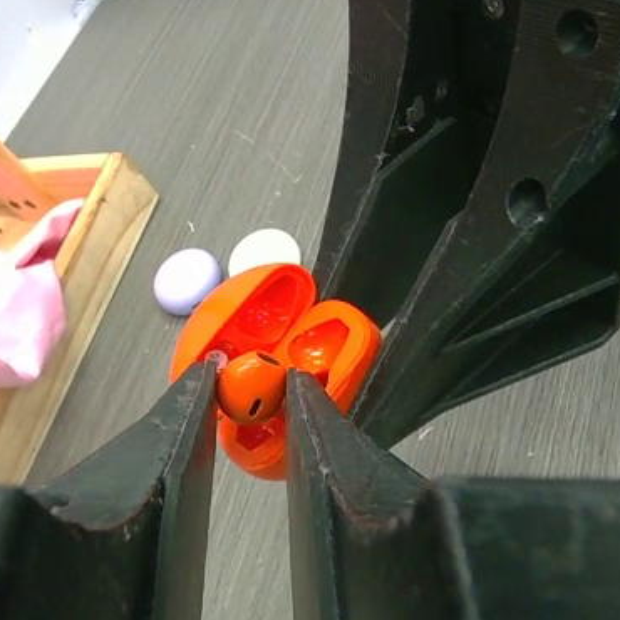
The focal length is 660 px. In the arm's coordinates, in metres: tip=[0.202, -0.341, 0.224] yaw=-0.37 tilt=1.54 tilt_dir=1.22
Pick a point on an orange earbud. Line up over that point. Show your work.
Orange earbud: pixel (250, 389)
Where the gripper would land: (246, 379)
Gap right in the picture ≈ 0.004 m
Gap up in the picture ≈ -0.008 m
Picture right, in the arm's axes = (cos(yaw), sin(yaw)) = (cos(-0.37), sin(-0.37)) = (0.932, -0.362)
Picture up, in the arm's axes = (-sin(yaw), cos(yaw)) = (0.362, 0.932)
Move = gap right × picture right + gap up × picture up = 0.004 × (0.932, -0.362) + (-0.008) × (0.362, 0.932) = (0.001, -0.009) m
New position = tip + move = (0.202, -0.341) + (0.001, -0.009) = (0.203, -0.350) m
Distance to move = √(0.001² + (-0.009)²) = 0.009 m
Already lined up (within 0.02 m)? 0.009 < 0.02, so yes
